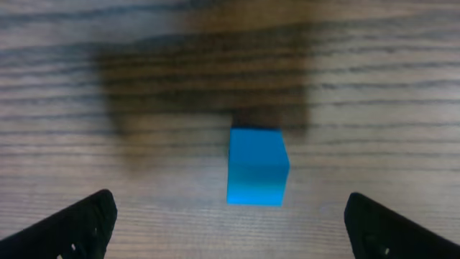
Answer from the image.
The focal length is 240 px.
> Lining up with the blue cube seen at (257,167) — what's the left/right and up/down move for the gripper? Answer in meters.
0.012 to the right, then 0.014 up
> How far forward along the gripper's axis does the blue cube seen at (257,167) sit relative to the gripper's fingertips? Answer in meters. Number only.
0.007
